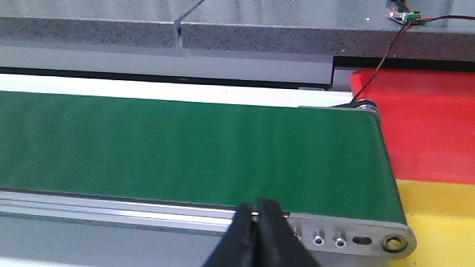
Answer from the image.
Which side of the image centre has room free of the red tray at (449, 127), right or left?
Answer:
Left.
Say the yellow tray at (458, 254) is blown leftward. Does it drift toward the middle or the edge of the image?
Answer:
The middle.
